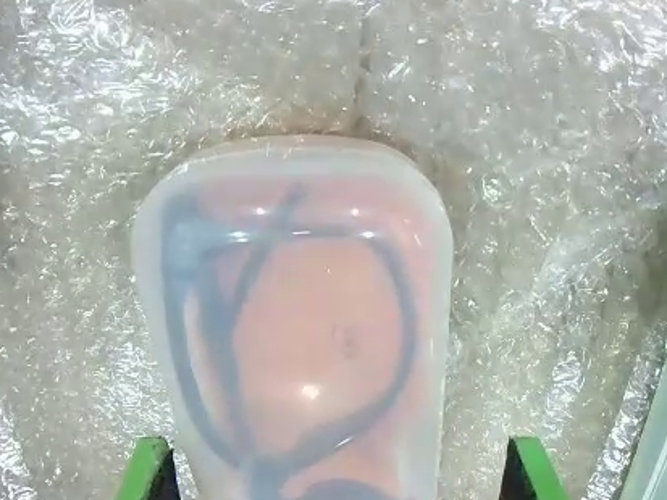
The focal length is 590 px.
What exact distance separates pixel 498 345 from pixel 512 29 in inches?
3.05

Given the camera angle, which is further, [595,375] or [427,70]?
[595,375]

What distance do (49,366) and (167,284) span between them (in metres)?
0.068

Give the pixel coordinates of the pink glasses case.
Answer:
(297, 375)

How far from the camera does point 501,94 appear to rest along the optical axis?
0.116 meters

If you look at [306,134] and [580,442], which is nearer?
[306,134]

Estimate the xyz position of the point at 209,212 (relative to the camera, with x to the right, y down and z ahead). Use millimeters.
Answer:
(-24, -8, 113)

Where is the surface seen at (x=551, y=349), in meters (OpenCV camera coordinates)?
(0.056, 0.025, 0.142)

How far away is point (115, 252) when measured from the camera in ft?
0.455

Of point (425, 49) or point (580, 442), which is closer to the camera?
point (425, 49)

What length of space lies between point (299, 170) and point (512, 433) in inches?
3.83

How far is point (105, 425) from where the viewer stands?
16.4 centimetres

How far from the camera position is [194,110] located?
4.84 inches

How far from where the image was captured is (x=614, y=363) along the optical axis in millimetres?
142

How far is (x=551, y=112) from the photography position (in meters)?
0.117

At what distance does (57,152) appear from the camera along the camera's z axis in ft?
0.421

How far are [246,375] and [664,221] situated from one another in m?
0.104

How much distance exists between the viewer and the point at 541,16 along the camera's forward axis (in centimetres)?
10.9
